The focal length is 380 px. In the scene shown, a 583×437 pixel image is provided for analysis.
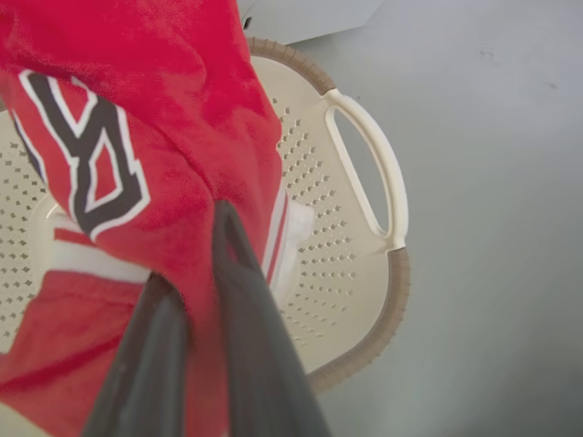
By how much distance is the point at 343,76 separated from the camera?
0.46 meters

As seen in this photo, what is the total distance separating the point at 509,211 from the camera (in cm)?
48.7

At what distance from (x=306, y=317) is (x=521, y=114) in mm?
388

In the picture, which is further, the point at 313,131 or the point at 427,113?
the point at 427,113

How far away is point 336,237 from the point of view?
326mm

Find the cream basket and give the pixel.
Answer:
(377, 153)

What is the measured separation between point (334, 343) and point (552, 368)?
0.32 metres

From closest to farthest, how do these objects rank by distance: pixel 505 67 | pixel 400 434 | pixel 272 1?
pixel 272 1 → pixel 400 434 → pixel 505 67

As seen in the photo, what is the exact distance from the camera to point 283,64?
272 mm

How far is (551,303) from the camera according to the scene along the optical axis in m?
0.48

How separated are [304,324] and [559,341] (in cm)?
31.4

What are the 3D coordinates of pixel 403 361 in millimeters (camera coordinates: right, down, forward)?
(109, 144, 423)

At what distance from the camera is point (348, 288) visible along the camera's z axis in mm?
311

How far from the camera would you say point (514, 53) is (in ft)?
1.76

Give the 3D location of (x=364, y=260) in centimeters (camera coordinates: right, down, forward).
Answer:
(5.2, 3.0, 29.8)

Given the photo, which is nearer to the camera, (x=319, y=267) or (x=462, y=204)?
(x=319, y=267)

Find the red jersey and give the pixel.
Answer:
[124, 39]

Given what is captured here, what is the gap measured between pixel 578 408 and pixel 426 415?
177 millimetres

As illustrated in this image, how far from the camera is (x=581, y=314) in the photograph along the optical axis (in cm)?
48.7

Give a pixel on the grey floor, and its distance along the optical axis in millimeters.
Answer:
(530, 192), 499 millimeters
